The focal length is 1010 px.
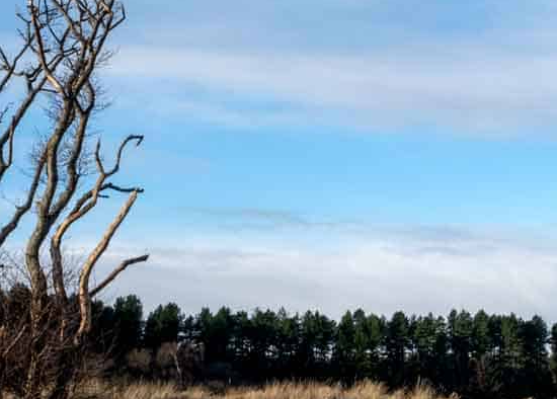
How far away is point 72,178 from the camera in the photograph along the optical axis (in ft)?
42.4

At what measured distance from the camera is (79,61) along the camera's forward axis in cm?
1361

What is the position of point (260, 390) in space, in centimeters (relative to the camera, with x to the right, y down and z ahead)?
(-39, 422, 2233)

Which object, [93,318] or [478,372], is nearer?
[93,318]

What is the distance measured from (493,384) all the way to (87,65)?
1718 inches

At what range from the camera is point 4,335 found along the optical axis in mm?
11445

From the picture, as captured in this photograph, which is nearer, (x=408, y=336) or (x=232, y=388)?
(x=232, y=388)

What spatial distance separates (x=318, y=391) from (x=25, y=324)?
30.1 feet

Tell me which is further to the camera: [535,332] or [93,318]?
[535,332]

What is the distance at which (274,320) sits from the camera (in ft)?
185

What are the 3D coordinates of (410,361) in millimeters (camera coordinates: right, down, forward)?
(7347, 8982, 55813)

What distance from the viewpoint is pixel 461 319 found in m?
58.6

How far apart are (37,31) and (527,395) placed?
43384mm

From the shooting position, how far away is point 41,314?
1148cm

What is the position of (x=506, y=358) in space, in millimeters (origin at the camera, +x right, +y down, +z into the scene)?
(13042, 9115, 57146)

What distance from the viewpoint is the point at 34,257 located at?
1203cm

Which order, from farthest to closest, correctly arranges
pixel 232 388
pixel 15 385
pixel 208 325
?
pixel 208 325, pixel 232 388, pixel 15 385

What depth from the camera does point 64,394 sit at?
11592 millimetres

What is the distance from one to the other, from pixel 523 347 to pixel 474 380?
5232 mm

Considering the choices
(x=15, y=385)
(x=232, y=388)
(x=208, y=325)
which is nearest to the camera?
(x=15, y=385)

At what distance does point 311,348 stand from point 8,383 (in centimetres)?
4517

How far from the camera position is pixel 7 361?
11.4m

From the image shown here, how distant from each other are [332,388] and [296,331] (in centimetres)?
3532
